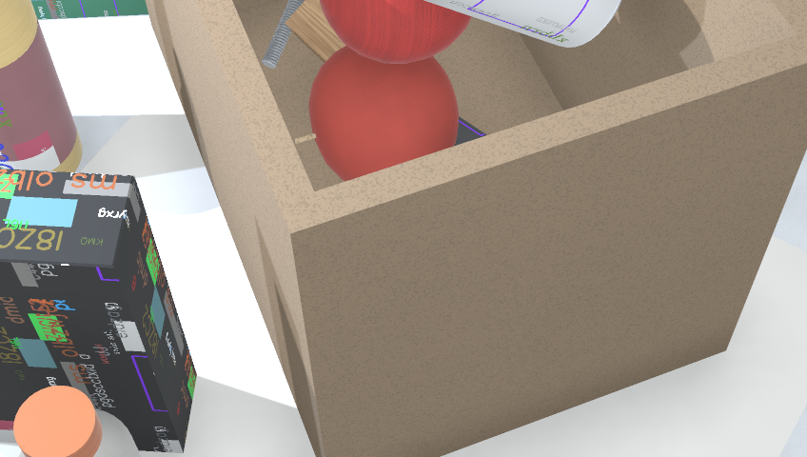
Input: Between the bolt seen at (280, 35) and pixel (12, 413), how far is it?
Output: 9.0in
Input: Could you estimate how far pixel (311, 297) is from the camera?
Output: 18.2in
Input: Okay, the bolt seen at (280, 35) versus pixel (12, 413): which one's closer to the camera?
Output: pixel (12, 413)
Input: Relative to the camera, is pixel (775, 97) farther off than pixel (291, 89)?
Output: nope
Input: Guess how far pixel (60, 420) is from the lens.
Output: 19.7in
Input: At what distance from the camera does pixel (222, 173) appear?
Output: 24.2in
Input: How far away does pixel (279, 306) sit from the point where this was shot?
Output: 21.6in
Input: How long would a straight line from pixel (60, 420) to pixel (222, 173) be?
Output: 6.1in
